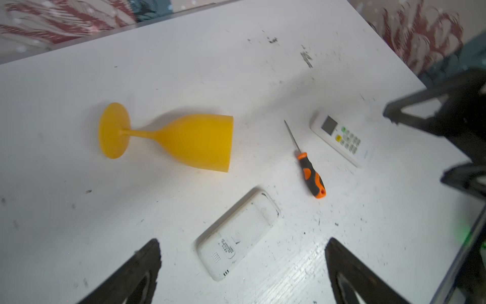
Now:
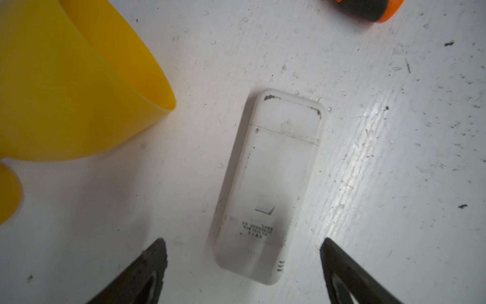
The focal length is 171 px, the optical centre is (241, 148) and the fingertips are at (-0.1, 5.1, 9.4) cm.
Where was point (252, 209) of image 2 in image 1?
[230, 236]
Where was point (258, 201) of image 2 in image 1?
[235, 234]
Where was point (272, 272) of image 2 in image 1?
[220, 273]
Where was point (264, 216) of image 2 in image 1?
[233, 243]
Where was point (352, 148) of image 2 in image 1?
[283, 240]
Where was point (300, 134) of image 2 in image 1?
[267, 218]
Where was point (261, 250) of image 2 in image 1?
[222, 258]
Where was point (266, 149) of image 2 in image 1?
[251, 214]
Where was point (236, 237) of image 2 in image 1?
[215, 243]
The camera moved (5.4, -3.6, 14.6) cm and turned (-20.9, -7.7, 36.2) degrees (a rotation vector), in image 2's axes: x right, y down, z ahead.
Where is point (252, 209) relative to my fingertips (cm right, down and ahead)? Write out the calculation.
In image 1: (230, 236)
Lens distortion: small
With the camera's turn undone = (230, 236) rotated by (20.9, 7.7, -36.2) degrees = (283, 155)
Parallax in y = 155 - 209 = -54 px
Pixels from centre = 155 - 148 = 7 px
Depth = (focal length * move down - pixels from centre * move ahead) / parallax = (171 * (-3.6) - 7 * 14.6) / (-54) = (-615.6 - 102.2) / (-54) = -717.8 / (-54) = 13.3 cm
Right of the camera ≈ 0.9 cm
Down from the camera ≈ 4.5 cm
Offset = (right, down, depth) - fingertips = (0.9, 4.5, 13.3) - (-0.1, 5.1, 9.4) = (1.0, -0.6, 3.9) cm
Would closing now pinch that exact spot? no
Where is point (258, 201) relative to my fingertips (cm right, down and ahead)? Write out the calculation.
In image 1: (235, 234)
Lens distortion: small, but non-square pixels can throw off triangulation
Depth ≈ 12.6 cm
Right of the camera ≈ 1.2 cm
Down from the camera ≈ 3.7 cm
Offset = (right, down, depth) - fingertips = (1.2, 3.7, 12.6) - (-0.1, 5.1, 9.4) = (1.3, -1.4, 3.2) cm
Would closing now pinch that exact spot? no
